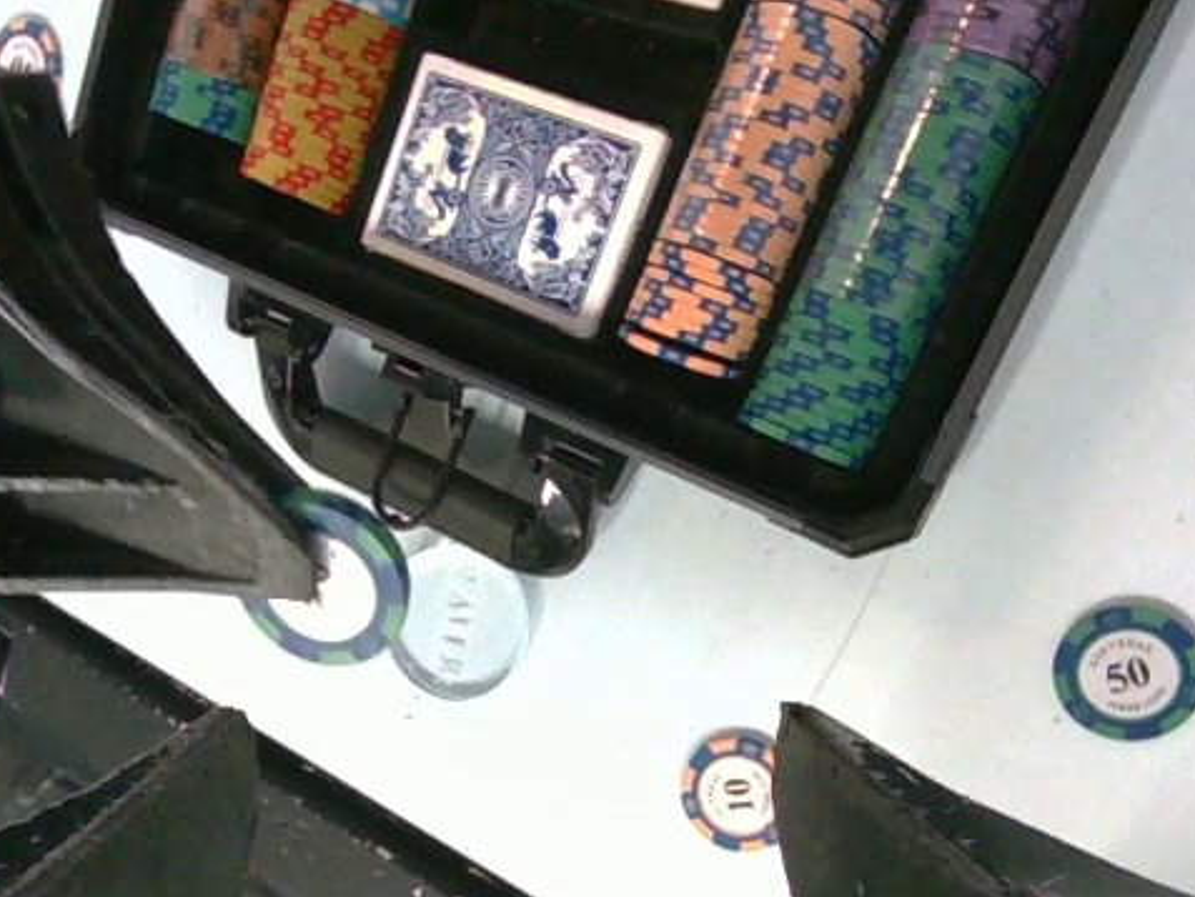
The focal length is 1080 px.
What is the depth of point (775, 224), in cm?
30.1
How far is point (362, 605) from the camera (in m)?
0.233
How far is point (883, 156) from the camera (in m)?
0.285
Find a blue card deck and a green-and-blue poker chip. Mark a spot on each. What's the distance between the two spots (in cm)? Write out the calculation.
Blue card deck: pixel (519, 174), depth: about 34.2 cm
Green-and-blue poker chip: pixel (1131, 655), depth: about 31.3 cm
Difference in the image plane: about 23.4 cm
Depth difference = 34.2 - 31.3 = 2.9 cm
Distance = sqrt(difference in the image plane^2 + depth difference^2) = sqrt(23.4^2 + 2.9^2) = 23.6 cm
